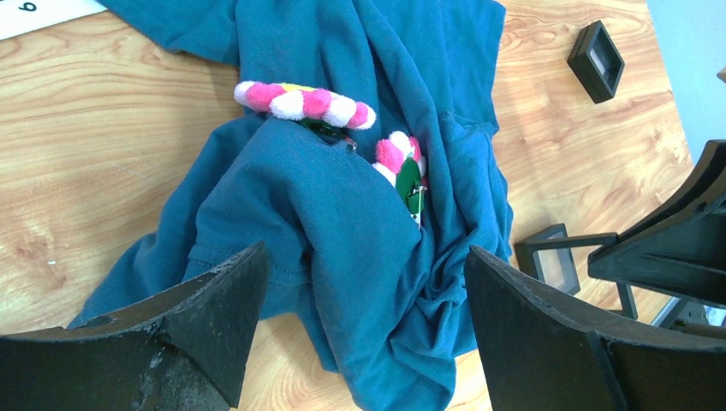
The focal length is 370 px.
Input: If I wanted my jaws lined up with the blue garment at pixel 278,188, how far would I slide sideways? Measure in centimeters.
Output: 3.6 centimeters left
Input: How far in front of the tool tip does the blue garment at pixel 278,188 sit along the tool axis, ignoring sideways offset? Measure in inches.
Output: roughly 0.8 inches
